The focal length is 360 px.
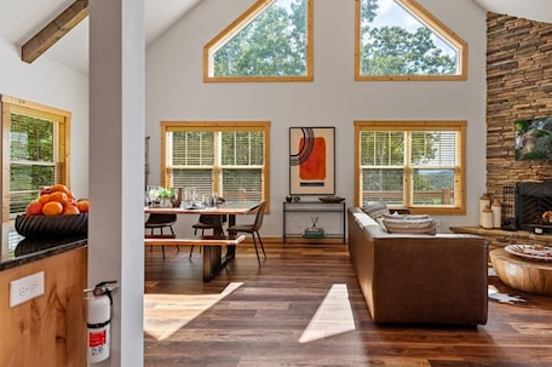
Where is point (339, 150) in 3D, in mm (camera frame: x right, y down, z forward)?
(1155, -591, 6272)

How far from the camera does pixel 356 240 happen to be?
3.93 metres

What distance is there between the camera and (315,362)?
7.57ft

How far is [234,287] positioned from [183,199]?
1782 millimetres

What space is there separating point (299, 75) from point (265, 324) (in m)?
4.65

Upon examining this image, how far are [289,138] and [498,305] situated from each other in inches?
163

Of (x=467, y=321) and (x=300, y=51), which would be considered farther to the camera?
(x=300, y=51)

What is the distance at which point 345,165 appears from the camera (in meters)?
6.28

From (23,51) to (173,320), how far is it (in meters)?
4.14

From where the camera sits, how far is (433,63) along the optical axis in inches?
239

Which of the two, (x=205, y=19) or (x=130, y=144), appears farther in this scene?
(x=205, y=19)

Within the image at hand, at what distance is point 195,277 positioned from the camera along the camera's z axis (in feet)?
13.8

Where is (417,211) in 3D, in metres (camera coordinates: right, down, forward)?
(2.53, 0.49, 6.16)

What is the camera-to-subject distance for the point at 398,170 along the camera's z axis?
20.5 ft

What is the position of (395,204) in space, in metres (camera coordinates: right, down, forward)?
(2.16, 0.37, 6.25)

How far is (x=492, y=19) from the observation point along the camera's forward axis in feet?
19.0

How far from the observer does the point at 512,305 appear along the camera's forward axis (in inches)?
121

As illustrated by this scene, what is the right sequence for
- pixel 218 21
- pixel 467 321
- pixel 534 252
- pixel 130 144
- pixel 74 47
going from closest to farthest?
pixel 130 144, pixel 467 321, pixel 534 252, pixel 74 47, pixel 218 21

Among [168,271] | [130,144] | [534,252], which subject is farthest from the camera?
[168,271]

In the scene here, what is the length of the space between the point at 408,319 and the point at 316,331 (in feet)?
2.40

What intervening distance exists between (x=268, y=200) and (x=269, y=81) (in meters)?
2.14

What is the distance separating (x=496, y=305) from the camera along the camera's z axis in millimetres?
3104

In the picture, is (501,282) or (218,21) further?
(218,21)
